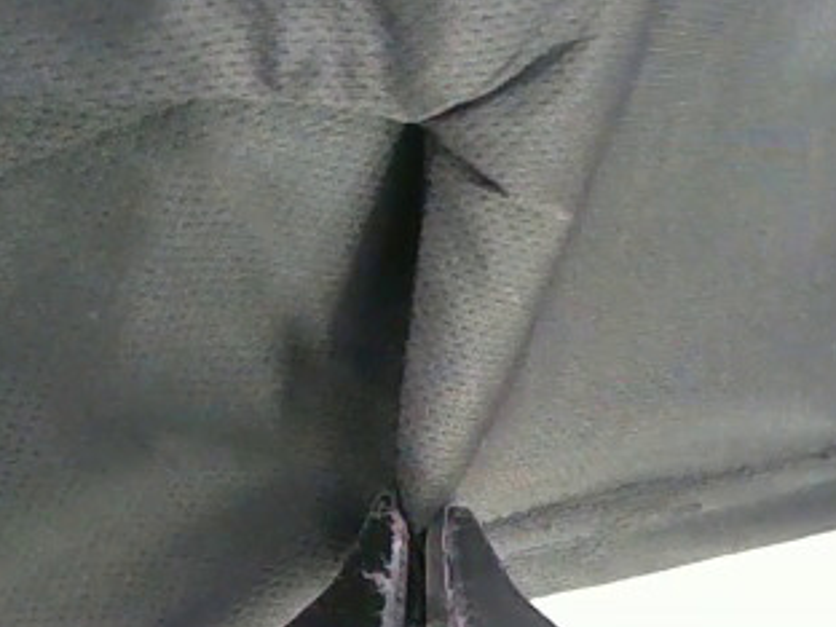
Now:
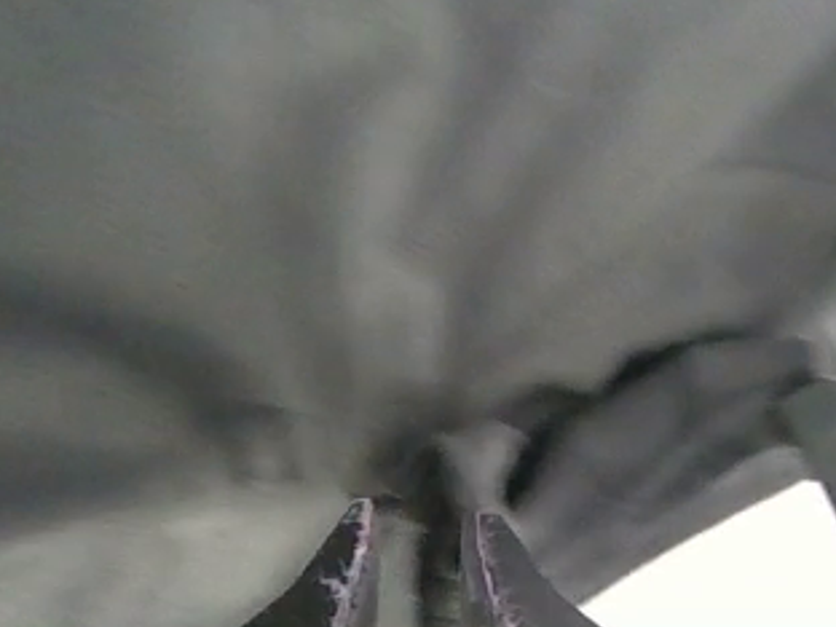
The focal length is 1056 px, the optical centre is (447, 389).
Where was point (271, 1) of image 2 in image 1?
out of view
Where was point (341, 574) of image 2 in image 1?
on the gripper
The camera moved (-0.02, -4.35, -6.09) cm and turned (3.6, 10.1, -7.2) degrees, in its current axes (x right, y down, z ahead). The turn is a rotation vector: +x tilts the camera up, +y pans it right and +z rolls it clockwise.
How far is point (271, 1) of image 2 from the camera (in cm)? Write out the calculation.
Match in image 1: out of view, so can't triangulate
Estimated depth ≈ 12.5 cm
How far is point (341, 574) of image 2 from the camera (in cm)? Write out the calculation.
Match in image 1: it moves with the camera, so can't triangulate
Estimated depth ≈ 11.3 cm
